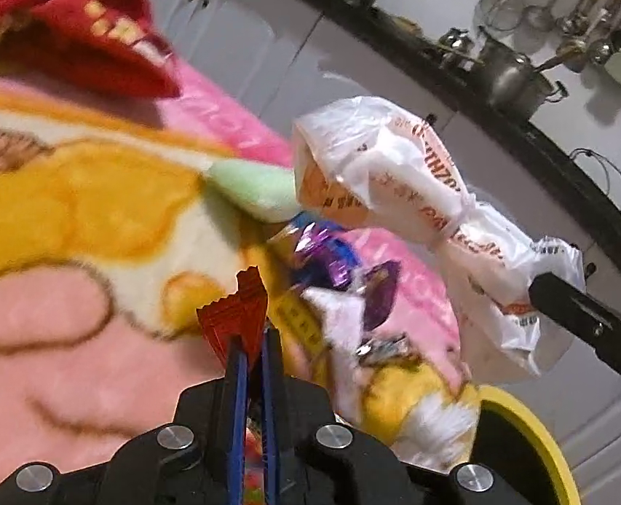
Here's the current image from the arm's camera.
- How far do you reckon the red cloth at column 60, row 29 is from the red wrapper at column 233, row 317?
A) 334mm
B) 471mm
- A) 334mm
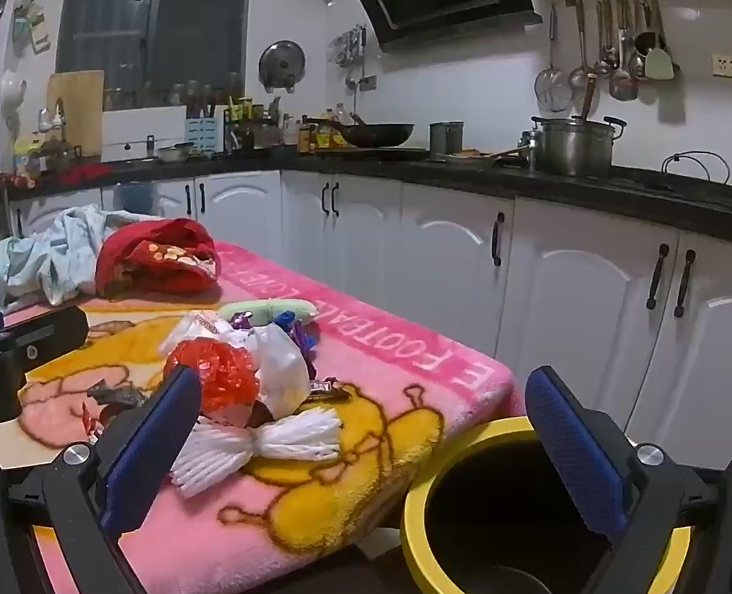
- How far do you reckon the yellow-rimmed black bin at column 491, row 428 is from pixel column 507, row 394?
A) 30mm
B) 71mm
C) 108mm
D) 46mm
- D) 46mm
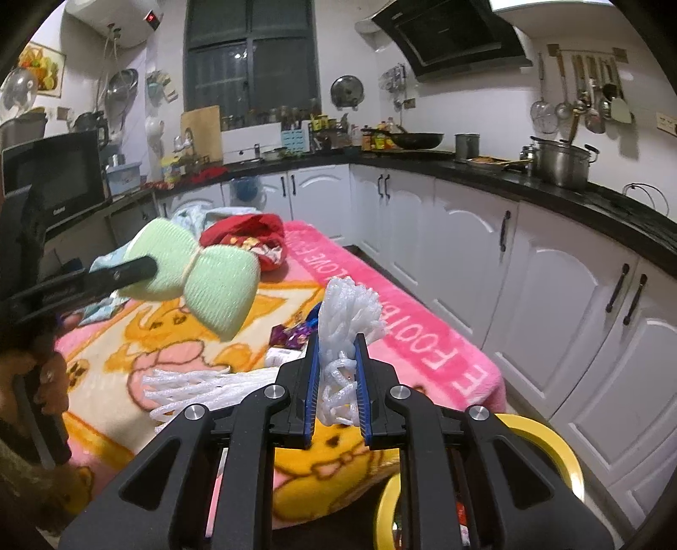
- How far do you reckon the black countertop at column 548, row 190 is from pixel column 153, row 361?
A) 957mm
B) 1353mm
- A) 957mm
